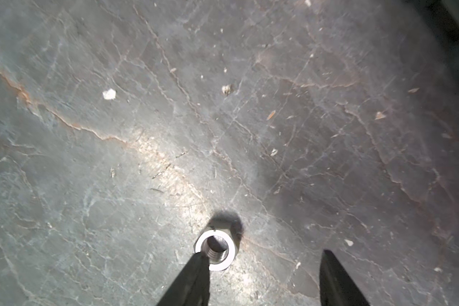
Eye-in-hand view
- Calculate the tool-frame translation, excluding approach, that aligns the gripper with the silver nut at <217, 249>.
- 0.028 meters to the left / 0.043 meters down
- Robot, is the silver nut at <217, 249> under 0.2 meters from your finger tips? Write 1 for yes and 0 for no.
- 1
